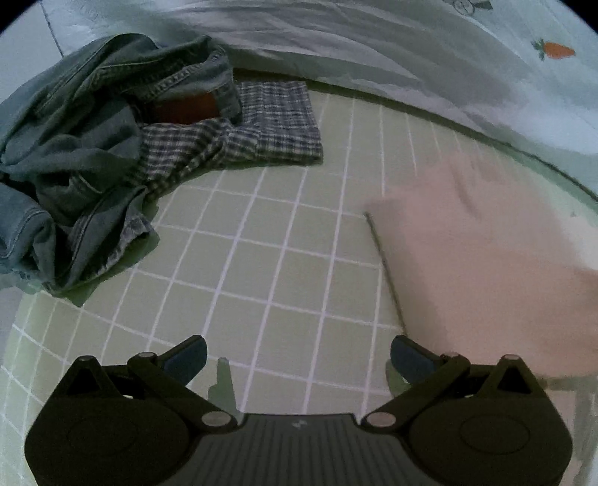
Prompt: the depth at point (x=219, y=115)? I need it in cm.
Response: 24.5 cm

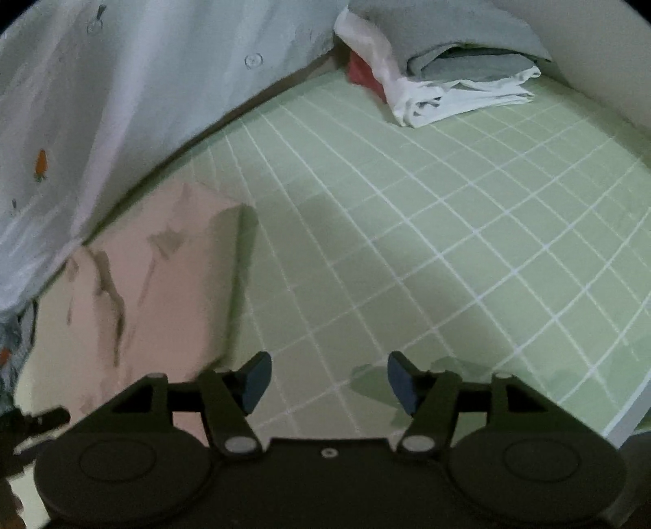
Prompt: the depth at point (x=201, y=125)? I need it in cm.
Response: 44.3 cm

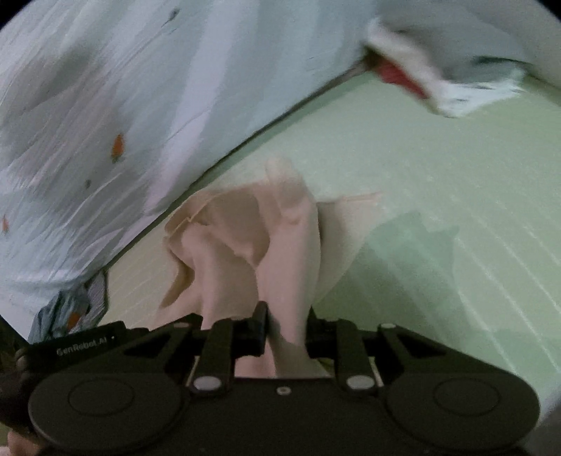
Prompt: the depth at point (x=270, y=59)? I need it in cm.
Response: 41.9 cm

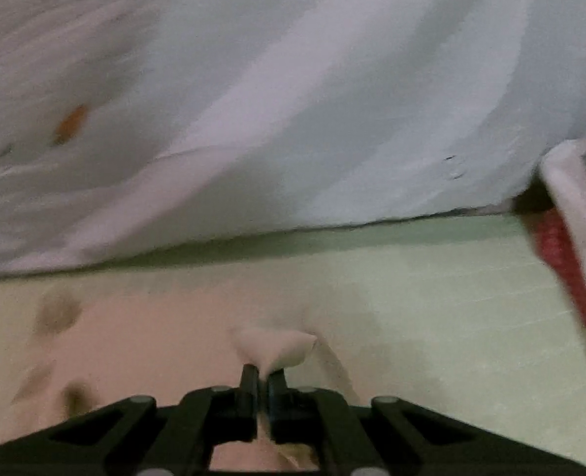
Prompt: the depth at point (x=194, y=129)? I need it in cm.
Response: 36.7 cm

